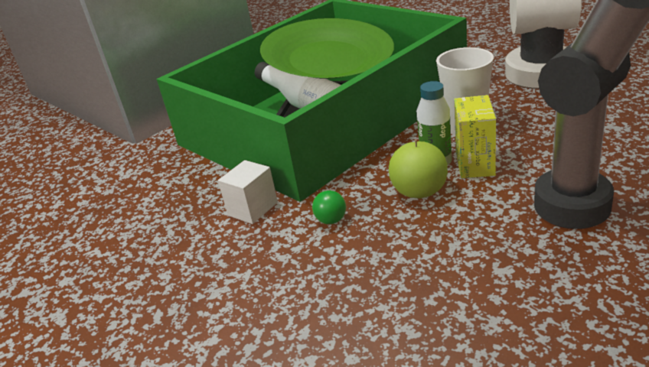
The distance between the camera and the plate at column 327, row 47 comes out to 103 cm.
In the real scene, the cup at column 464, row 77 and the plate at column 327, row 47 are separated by 28 cm, point to point.
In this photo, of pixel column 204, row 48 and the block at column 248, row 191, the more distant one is pixel column 204, row 48.
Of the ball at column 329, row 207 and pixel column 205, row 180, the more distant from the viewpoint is pixel column 205, row 180.
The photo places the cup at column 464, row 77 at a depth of 84 cm.
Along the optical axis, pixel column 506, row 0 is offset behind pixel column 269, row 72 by 36 cm.
